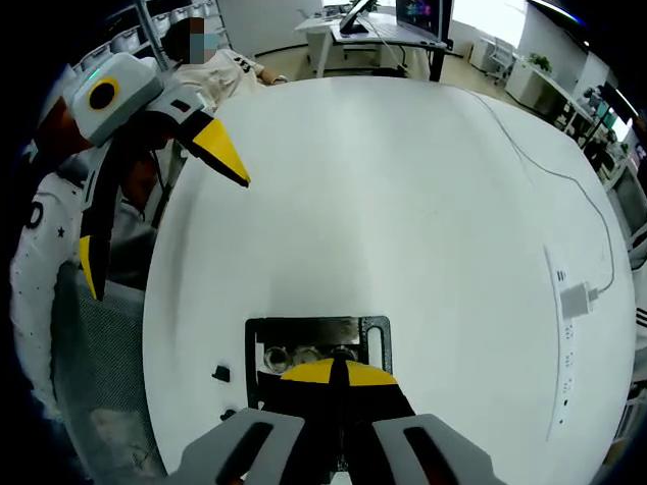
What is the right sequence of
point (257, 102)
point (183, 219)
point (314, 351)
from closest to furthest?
point (314, 351) → point (183, 219) → point (257, 102)

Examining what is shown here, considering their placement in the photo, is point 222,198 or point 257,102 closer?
point 222,198

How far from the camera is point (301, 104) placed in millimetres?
346

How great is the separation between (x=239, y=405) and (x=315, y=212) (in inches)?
8.89

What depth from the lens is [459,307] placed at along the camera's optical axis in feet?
0.587

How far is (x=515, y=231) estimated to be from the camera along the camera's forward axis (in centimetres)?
20.2

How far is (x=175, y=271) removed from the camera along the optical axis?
232mm

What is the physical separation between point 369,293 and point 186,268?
0.220 m

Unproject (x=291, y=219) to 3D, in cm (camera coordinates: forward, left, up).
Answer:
(23.9, 3.6, 2.6)

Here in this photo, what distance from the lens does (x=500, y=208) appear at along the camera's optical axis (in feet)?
0.715

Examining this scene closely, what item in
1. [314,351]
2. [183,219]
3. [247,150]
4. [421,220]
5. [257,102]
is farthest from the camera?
[257,102]

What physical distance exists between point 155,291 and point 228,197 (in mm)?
166

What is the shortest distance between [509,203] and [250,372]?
38.5 cm

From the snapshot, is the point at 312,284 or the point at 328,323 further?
the point at 312,284

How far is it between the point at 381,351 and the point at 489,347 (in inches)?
4.80

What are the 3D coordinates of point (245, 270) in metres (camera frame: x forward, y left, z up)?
(0.220, 0.084, -0.029)

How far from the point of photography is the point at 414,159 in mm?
260

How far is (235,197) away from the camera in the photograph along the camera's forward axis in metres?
0.265

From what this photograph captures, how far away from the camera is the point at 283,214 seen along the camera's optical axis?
9.58 inches

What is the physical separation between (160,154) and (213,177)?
1.899 ft

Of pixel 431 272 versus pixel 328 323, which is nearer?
pixel 328 323

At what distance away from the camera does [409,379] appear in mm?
158

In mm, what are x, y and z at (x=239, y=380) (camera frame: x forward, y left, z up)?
(173, 87, -136)
